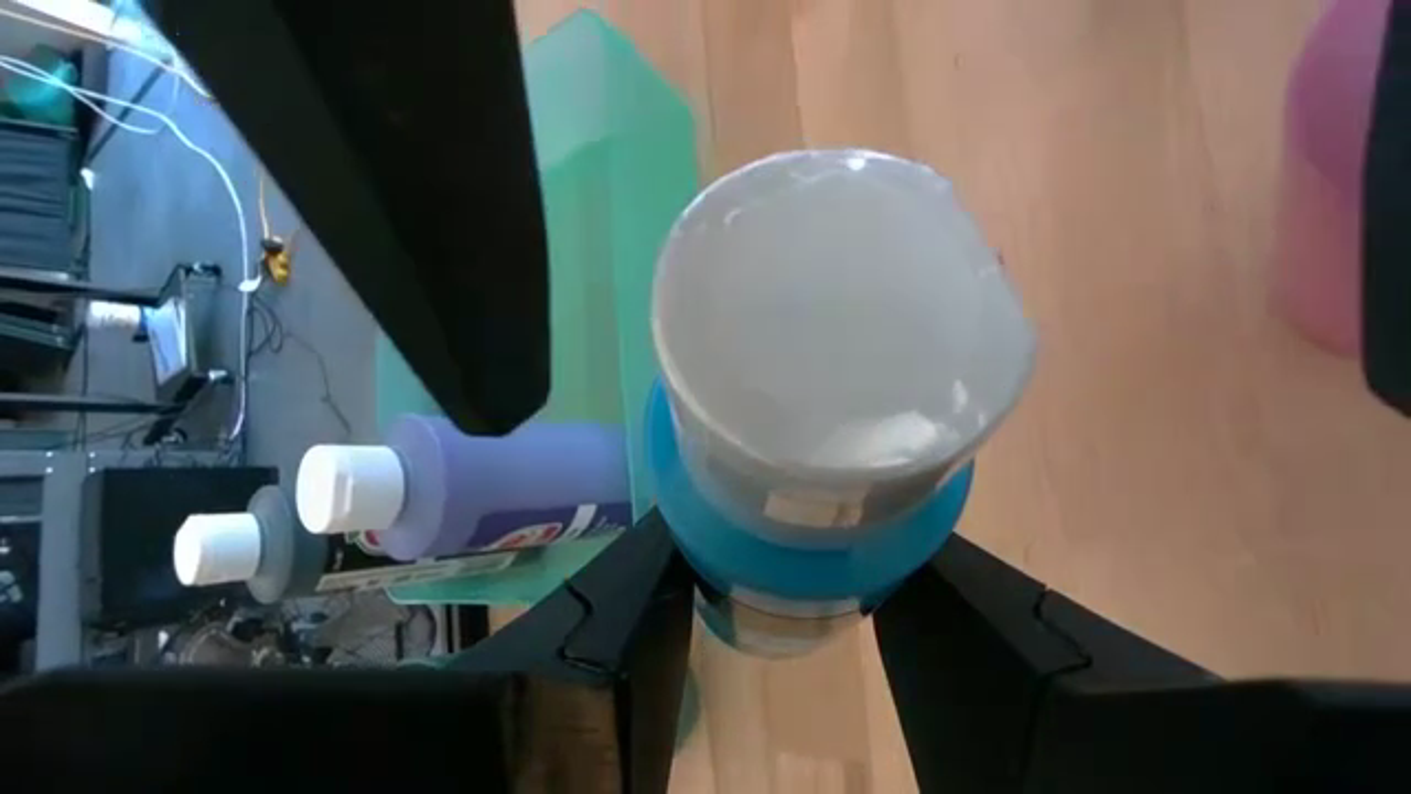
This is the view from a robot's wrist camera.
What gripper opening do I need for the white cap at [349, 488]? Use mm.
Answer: 32mm.
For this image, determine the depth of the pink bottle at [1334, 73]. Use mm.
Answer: 205mm.
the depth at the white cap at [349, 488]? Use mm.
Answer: 215mm.
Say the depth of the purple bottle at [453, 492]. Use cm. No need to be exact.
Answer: 23cm.
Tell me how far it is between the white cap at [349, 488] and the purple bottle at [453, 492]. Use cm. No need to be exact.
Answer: 3cm.
